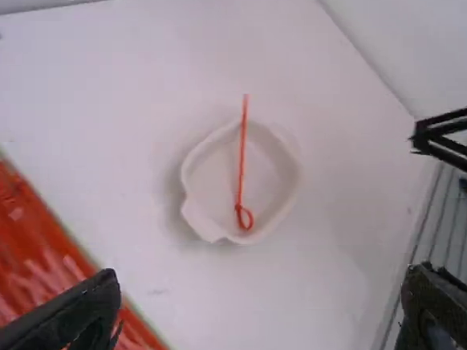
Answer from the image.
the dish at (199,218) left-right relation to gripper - Left.
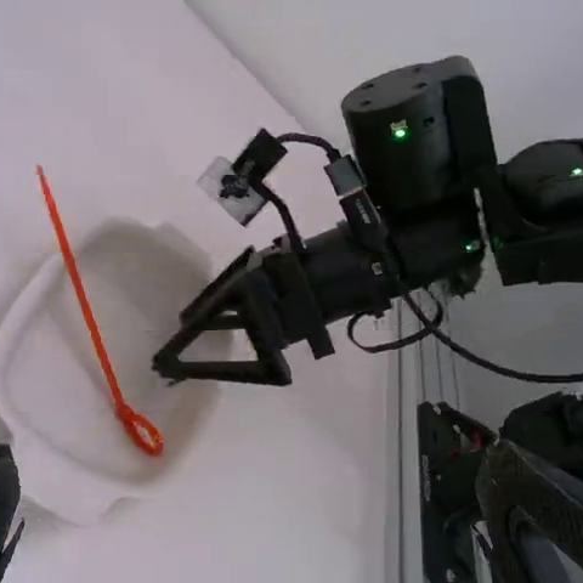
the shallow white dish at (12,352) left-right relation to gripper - Left.
